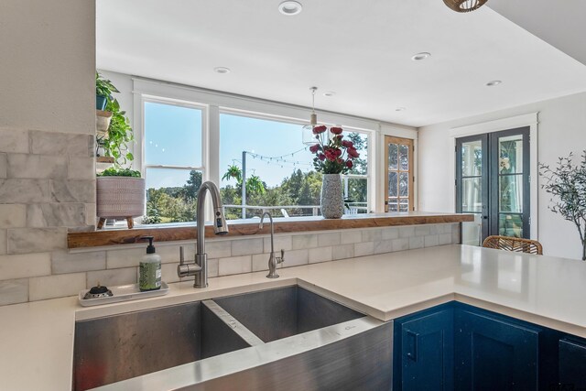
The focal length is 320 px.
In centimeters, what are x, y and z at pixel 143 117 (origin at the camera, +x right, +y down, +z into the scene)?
(-178, -92, 377)

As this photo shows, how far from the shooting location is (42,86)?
97 centimetres

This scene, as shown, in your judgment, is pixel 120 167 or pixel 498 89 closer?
pixel 120 167

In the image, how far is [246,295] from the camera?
1163mm

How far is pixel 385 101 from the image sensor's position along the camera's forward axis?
459 centimetres

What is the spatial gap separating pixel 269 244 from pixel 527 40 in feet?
9.67

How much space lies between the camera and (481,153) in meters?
5.16

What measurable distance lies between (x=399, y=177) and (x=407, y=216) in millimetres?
4424

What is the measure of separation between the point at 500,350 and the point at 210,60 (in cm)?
326

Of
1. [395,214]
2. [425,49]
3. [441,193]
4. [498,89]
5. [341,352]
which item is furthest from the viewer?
[441,193]

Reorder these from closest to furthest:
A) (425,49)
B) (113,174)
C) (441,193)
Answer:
(113,174), (425,49), (441,193)

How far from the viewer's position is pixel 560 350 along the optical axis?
2.69 ft

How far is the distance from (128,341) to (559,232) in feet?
17.1

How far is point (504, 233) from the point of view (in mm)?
4836

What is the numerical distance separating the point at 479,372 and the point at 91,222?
1.36 metres

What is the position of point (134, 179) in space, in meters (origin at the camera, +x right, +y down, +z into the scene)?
(-0.62, -0.06, 1.23)

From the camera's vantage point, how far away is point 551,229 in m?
4.32

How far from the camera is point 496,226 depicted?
491 centimetres

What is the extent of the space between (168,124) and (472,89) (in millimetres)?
3848

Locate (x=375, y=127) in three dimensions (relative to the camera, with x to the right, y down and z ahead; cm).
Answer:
(150, -123, 576)

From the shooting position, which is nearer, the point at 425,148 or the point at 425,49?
the point at 425,49

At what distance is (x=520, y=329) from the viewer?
898 mm

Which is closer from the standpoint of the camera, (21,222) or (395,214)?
(21,222)
